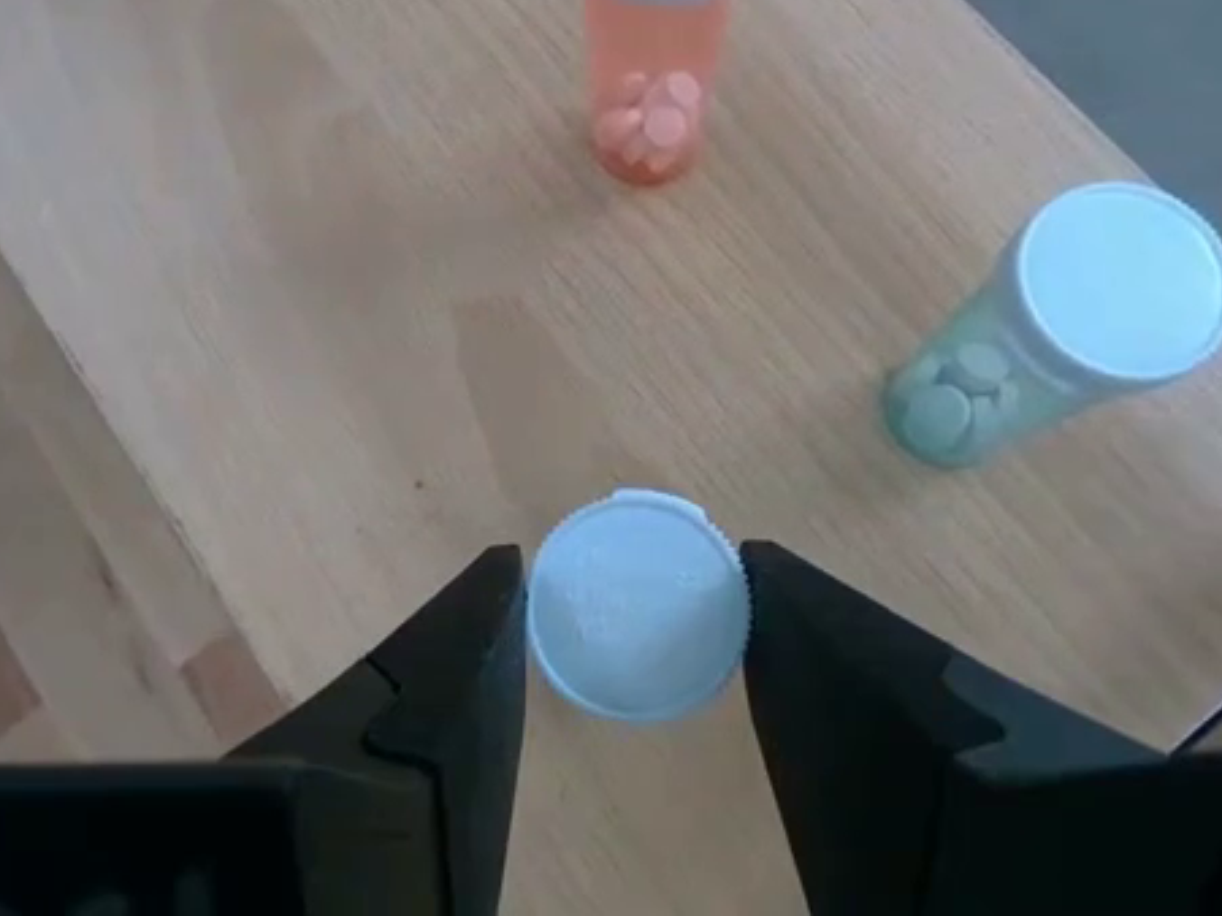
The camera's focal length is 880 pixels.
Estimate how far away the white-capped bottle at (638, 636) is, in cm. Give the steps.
True size ≈ 2.6 cm
Opposite edges: (638, 489), (638, 719)
Size in pixels = 719 − 489 = 230 px
Depth = focal length × true size / size in pixels = 880 × 2.6 / 230 = 9.9 cm
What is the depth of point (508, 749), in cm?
8.8
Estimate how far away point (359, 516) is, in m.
0.164
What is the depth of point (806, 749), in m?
0.082
